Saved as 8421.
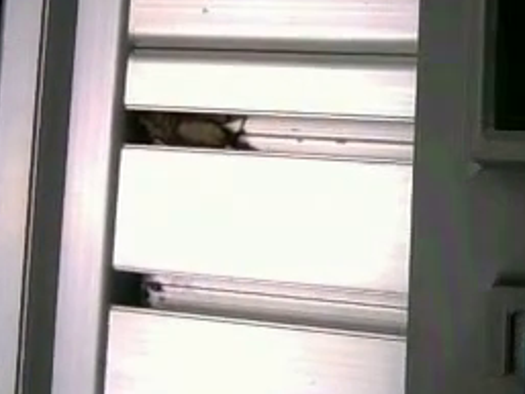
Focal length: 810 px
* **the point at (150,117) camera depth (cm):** 20
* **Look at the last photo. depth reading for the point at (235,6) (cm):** 19
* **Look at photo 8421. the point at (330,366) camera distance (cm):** 18
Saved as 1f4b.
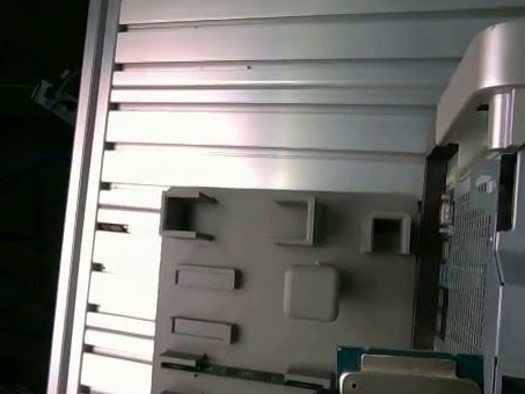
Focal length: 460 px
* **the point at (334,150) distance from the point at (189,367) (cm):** 21
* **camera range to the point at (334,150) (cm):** 38
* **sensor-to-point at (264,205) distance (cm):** 37
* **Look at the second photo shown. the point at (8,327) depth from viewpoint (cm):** 133
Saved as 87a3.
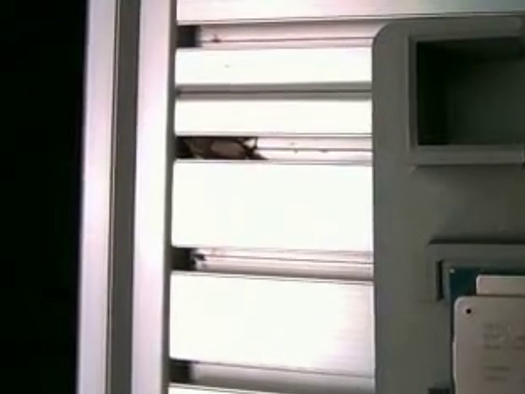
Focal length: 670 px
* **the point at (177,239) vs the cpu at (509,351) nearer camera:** cpu at (509,351)
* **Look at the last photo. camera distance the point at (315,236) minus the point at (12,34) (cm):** -105
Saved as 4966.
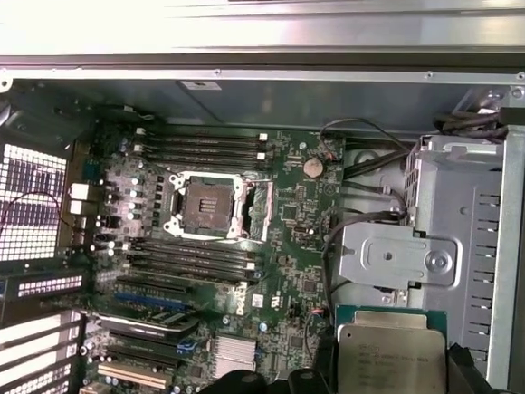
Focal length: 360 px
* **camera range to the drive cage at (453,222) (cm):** 26
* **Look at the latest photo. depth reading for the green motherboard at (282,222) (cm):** 37
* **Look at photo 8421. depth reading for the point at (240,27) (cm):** 19
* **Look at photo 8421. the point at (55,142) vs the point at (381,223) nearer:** point at (381,223)
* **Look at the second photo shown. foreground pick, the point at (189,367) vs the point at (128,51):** point at (189,367)
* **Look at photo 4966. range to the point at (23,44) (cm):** 49
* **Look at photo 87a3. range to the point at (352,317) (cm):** 22
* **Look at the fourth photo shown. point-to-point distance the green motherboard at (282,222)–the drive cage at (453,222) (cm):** 16
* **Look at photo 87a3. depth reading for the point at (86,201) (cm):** 24
